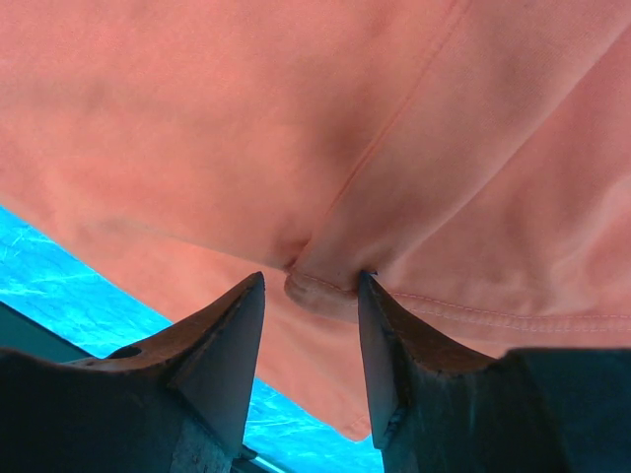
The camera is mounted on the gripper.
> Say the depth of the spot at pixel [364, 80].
11.8 cm
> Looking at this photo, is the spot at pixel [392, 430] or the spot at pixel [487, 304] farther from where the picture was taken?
The spot at pixel [487, 304]
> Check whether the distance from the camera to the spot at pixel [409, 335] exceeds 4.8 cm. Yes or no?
Yes
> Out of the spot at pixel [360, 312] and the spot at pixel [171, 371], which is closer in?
The spot at pixel [171, 371]
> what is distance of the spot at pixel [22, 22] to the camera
11.2 cm
